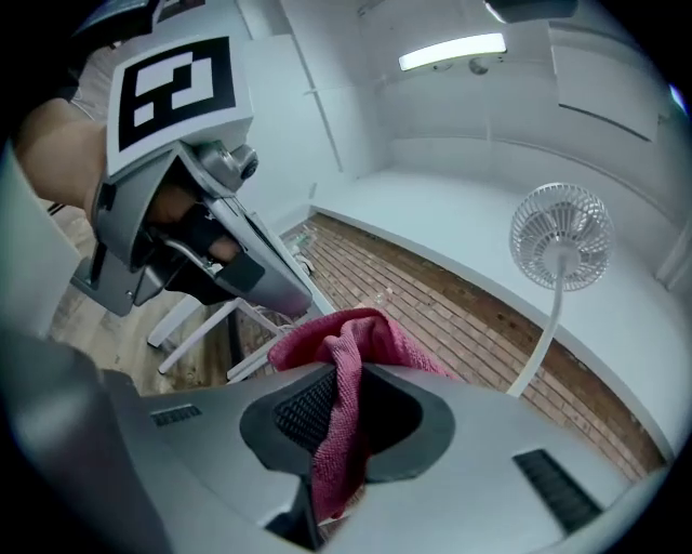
1. Tell me the distance from the camera to the surface at (x=396, y=163). Tell me briefly.
Depth: 2.4 m.
2. is the camera less than 0.6 m away from the surface at (x=439, y=220)
no
3. I'd like the distance from the camera to the surface at (x=344, y=380). Tell me briefly.
Estimated at 0.1 m.
4. Is the camera more than 1 m away from the surface at (x=333, y=154)?
yes
5. Please determine how far apart the surface at (x=356, y=161) and the surface at (x=333, y=154) are. Tell me briefly.
They're about 0.4 m apart.
6. How far is the surface at (x=356, y=161) from where the picture was taken? Tell me briefly.
2.2 m or so.
7. Could you figure out which of the surface at (x=354, y=236) and the surface at (x=265, y=188) is farther away? Tell me briefly.
The surface at (x=265, y=188) is the more distant one.
